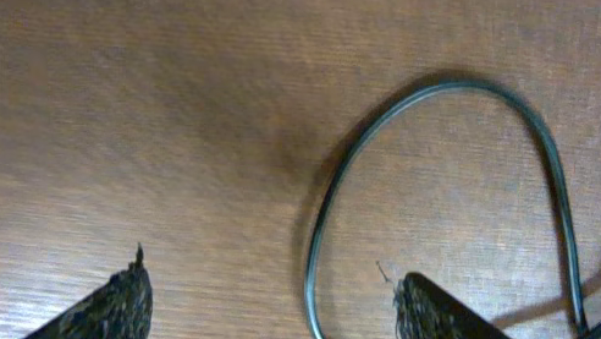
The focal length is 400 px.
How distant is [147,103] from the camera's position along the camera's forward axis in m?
0.132

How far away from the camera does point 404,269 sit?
13.6 centimetres

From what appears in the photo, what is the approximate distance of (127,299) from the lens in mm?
82

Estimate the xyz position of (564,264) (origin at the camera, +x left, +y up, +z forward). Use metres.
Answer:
(-0.086, -0.031, 0.133)

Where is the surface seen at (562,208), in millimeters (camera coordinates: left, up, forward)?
(-83, -12, 130)

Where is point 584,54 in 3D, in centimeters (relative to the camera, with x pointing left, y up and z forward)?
(-8.9, 3.6, 12.5)

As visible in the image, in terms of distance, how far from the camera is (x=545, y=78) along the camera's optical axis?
12.7 centimetres

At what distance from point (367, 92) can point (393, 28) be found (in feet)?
0.072

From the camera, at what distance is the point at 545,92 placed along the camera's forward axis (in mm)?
127

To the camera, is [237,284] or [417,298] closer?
[417,298]

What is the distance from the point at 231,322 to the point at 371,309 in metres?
0.049

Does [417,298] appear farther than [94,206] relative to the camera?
No

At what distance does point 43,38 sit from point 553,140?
0.173 m

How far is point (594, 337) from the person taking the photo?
13.3 centimetres

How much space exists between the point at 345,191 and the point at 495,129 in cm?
5.2

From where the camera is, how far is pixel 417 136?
13.0 cm

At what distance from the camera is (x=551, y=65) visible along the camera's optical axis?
4.96 inches

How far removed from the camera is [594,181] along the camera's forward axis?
130 mm

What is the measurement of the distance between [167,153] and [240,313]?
0.200ft

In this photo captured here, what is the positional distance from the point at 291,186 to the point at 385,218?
0.108 ft

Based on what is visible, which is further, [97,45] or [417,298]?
[97,45]
